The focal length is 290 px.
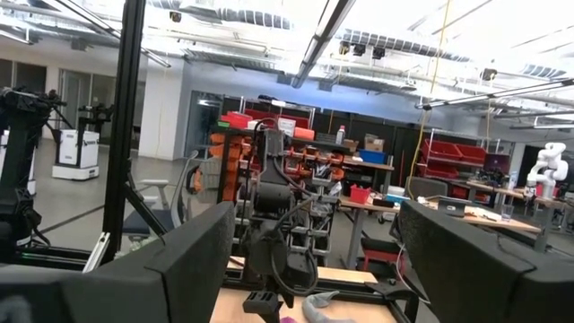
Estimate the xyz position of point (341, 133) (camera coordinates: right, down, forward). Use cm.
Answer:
(46.0, -26.0, 250.9)

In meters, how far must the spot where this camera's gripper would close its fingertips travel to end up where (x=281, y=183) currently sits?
0.438

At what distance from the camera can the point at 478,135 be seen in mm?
4902

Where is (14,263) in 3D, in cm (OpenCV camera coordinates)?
(-65.7, 24.0, 69.3)

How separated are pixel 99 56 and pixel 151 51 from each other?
81.5 cm

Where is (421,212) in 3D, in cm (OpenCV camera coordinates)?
(4.2, 1.5, 9.1)

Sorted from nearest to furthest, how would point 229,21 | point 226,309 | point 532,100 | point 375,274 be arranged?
point 226,309 < point 375,274 < point 229,21 < point 532,100

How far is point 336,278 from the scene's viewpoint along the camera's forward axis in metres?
0.859

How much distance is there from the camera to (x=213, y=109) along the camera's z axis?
508.6cm

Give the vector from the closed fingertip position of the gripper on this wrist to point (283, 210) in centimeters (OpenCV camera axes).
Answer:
(-1.8, 6.6, 41.6)

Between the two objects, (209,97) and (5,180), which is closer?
(5,180)

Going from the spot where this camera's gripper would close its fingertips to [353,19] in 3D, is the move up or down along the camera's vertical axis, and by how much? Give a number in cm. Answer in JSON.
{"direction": "up", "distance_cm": 181.8}

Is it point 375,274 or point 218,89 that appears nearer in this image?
point 375,274

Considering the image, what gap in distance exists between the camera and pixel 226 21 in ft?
12.984

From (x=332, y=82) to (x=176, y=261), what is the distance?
203.92 inches

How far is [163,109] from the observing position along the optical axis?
16.610ft

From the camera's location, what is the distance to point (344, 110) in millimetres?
4953

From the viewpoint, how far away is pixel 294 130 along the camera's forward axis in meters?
2.317

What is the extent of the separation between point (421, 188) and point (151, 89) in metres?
4.599

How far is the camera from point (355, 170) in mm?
4247

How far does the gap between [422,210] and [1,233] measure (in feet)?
3.103

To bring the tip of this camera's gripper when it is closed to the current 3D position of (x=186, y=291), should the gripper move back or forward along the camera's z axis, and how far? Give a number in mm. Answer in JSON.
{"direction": "back", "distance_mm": 41}

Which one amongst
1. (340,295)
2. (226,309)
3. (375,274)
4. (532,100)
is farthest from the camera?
(532,100)

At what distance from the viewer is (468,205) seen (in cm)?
268.6

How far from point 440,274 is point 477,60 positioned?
493.7 centimetres

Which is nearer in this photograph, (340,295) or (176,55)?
(340,295)

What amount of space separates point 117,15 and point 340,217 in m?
4.241
